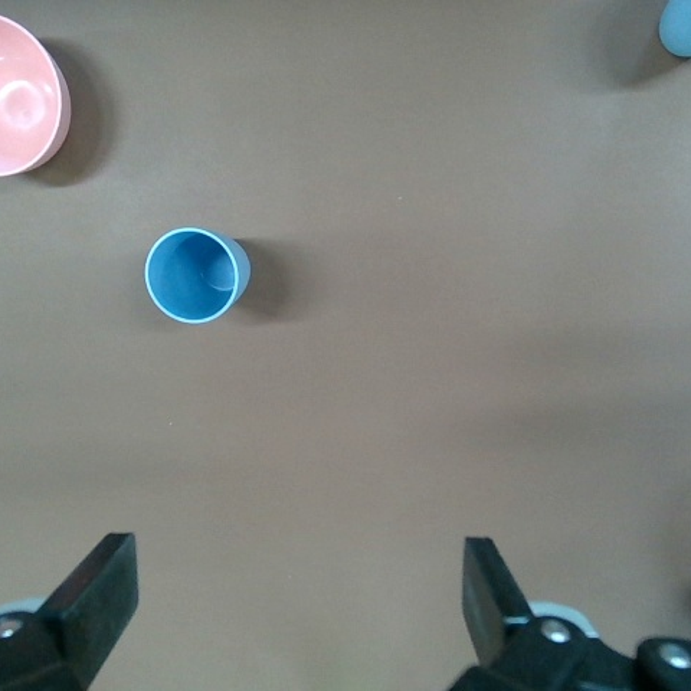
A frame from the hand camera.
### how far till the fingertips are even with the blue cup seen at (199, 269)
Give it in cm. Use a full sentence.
For the fingertips to be even with the blue cup seen at (199, 269), the arm must advance 40.5 cm.

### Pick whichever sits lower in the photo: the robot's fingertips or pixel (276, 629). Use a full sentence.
Pixel (276, 629) is lower in the photo.

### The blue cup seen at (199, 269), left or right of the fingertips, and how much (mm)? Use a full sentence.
The arm's lateral step to align the jaws with the blue cup seen at (199, 269) is 127 mm left.

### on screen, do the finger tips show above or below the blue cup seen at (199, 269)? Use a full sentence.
The finger tips appear below the blue cup seen at (199, 269) in the camera image.

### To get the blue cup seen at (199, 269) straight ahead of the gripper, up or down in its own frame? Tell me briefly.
It's up in the gripper's frame.

